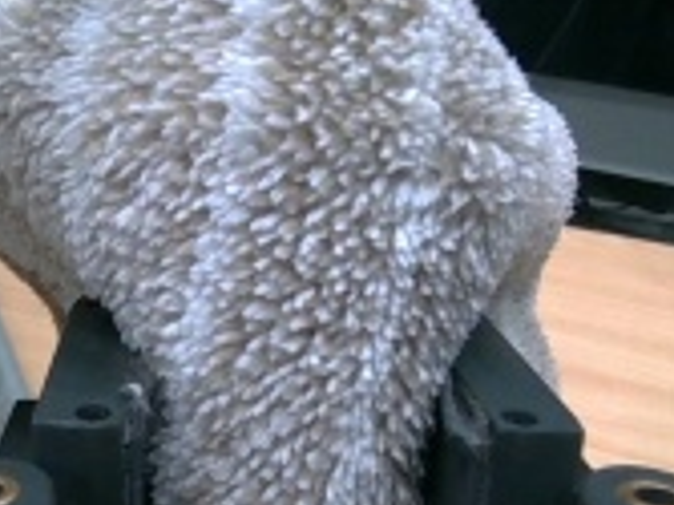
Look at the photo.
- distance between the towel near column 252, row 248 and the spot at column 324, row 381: 0.014m
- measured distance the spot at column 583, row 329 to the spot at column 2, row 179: 0.337m
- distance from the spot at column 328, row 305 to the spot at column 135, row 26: 0.033m
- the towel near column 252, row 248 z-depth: 0.081m
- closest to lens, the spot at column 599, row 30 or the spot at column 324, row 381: the spot at column 324, row 381
